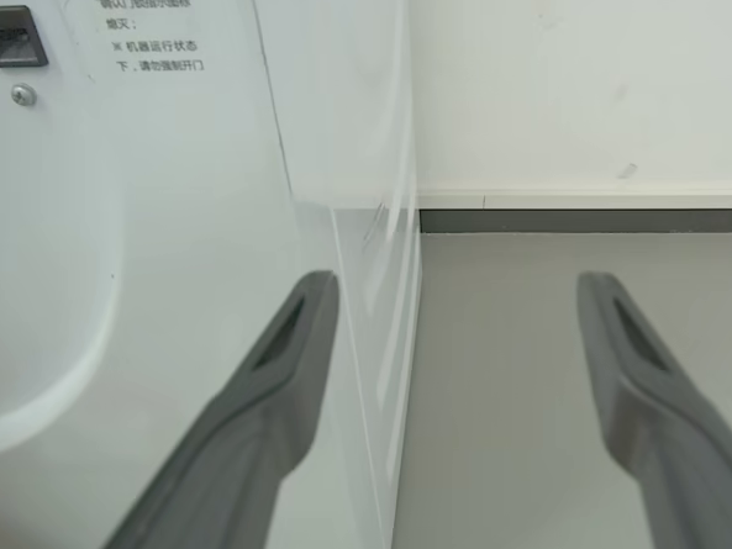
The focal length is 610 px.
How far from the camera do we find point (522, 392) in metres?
0.687

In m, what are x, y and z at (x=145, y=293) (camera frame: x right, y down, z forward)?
(-0.096, 0.008, 0.282)

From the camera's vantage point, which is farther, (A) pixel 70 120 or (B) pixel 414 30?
(B) pixel 414 30

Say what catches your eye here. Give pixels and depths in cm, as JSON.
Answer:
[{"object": "white wall", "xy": [651, 4], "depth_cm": 70.6}]

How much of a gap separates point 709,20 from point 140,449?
0.777 meters

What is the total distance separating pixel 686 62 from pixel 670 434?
0.820m

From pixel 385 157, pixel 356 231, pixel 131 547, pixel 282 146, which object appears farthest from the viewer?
pixel 385 157

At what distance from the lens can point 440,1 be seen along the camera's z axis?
751 millimetres

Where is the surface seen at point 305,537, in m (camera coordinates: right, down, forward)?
(-0.038, 0.168, 0.401)

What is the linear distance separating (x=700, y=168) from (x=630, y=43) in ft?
0.714

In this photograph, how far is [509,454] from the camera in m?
0.625

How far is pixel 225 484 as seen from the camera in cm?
7.3

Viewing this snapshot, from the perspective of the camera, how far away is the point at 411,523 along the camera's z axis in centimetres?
58.0

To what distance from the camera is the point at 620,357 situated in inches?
3.41

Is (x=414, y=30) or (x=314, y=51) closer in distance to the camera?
(x=314, y=51)

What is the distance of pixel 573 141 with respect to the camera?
0.826m

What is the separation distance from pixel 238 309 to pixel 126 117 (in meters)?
0.094

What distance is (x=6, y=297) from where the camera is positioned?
0.329m
